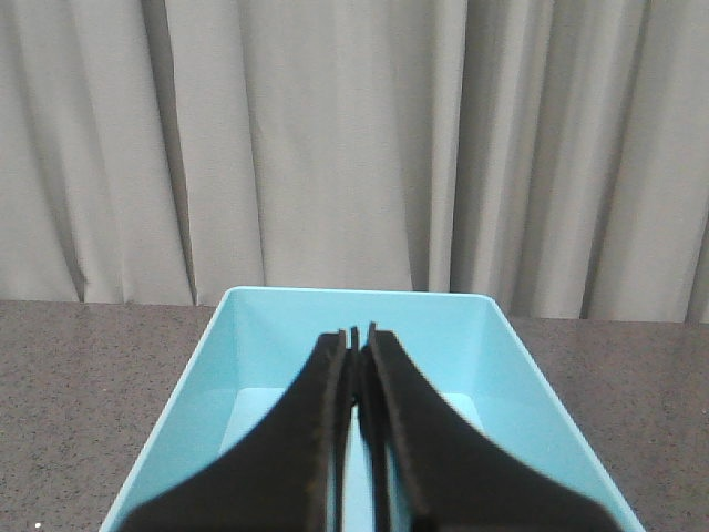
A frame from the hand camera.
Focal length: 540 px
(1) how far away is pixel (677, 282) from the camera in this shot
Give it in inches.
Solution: Around 27 inches.
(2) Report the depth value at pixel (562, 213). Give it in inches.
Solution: Around 26 inches.
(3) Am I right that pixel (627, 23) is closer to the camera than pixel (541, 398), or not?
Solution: No.
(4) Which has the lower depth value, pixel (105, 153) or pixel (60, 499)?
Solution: Pixel (60, 499).
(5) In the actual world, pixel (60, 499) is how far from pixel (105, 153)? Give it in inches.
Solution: Around 14 inches.
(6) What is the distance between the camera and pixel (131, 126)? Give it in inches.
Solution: Around 24 inches.
